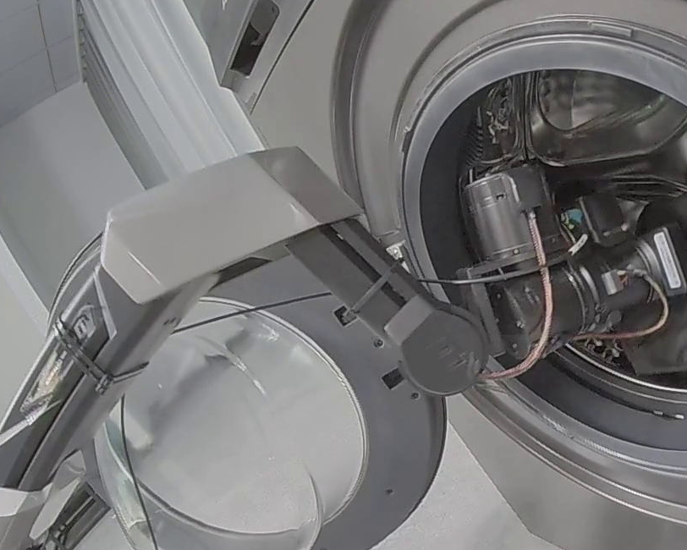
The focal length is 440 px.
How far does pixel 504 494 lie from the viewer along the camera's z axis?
540 millimetres

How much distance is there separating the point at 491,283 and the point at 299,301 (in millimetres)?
187

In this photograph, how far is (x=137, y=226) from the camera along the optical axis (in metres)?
0.256

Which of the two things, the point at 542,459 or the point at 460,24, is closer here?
the point at 460,24

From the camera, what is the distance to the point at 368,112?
1.061 ft

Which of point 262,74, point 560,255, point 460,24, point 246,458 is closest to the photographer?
point 460,24

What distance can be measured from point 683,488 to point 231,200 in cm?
38.1

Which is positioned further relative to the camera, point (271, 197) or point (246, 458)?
point (246, 458)

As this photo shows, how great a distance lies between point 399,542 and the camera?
2.584 feet

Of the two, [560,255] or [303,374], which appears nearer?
[560,255]

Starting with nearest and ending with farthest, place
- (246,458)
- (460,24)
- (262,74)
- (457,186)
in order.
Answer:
(460,24) < (457,186) < (262,74) < (246,458)

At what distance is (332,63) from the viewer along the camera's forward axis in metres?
0.312

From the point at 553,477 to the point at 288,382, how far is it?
0.295 metres

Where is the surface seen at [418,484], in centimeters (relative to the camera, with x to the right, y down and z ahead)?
(7.0, 22.2, 43.5)

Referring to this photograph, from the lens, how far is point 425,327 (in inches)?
9.93

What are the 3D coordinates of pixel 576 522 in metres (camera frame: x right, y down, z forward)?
(0.264, 0.299, 0.420)

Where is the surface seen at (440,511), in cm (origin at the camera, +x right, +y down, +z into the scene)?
(17.1, 47.4, 79.4)

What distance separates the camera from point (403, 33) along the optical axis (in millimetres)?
252

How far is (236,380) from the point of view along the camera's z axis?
0.442 m

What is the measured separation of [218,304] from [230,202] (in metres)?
0.178

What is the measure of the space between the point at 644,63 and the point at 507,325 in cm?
17.6

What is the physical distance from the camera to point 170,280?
24.8 cm

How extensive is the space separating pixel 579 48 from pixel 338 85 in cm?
19.0
